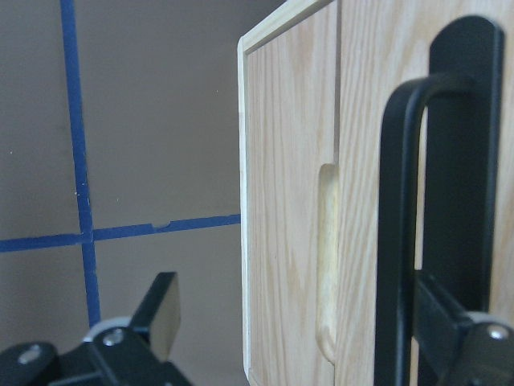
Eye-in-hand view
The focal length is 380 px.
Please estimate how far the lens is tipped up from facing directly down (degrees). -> 22
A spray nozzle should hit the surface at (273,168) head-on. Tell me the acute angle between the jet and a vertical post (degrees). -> 88
